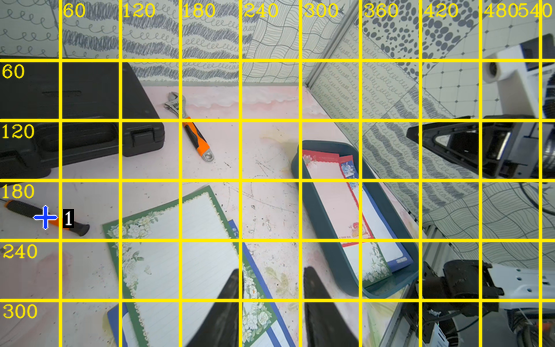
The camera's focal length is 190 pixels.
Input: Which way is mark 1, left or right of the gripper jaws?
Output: left
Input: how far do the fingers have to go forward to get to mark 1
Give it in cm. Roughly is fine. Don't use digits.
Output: fourteen centimetres
